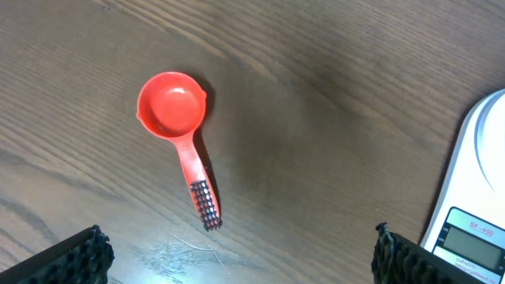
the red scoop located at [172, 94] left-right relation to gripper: left
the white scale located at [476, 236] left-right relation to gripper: right
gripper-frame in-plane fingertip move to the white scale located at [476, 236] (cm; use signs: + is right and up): 21.8, -12.2
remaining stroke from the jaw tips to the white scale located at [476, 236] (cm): 13.5
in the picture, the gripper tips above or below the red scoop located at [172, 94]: below
